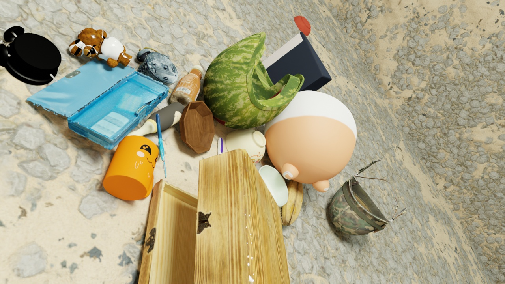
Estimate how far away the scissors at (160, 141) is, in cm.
72.7
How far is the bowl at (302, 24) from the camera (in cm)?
193.3
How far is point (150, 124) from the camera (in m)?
0.770
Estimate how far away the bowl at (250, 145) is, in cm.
99.9
